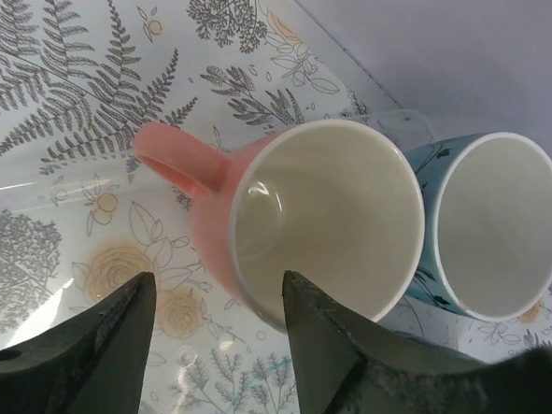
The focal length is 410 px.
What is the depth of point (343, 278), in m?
0.184
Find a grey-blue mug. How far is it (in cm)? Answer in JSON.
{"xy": [488, 175], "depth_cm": 19.0}
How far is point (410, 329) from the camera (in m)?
0.295
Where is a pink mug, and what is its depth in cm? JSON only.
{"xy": [308, 201], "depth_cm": 21.6}
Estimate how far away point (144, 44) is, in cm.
22.1
